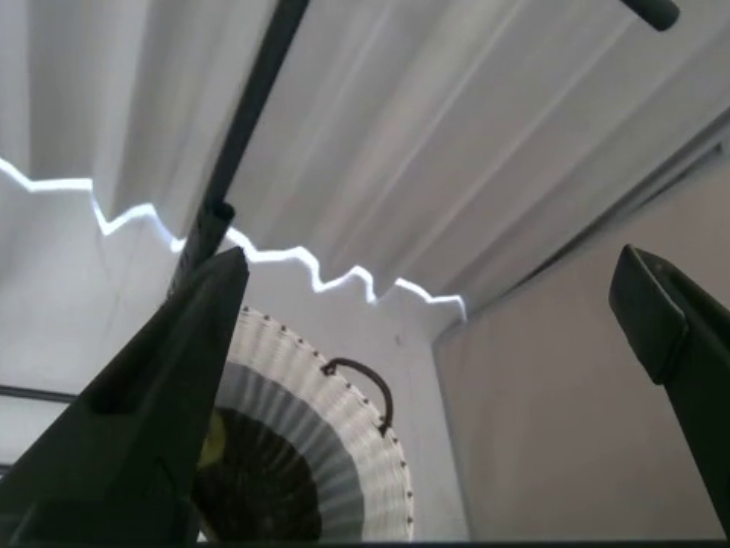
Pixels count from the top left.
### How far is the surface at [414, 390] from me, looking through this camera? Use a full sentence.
The surface at [414, 390] has a depth from the camera of 148 cm.

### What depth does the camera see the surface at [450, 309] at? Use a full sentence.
The camera sees the surface at [450, 309] at a depth of 174 cm.

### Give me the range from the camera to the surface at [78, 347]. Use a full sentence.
The picture puts the surface at [78, 347] at a depth of 108 cm.

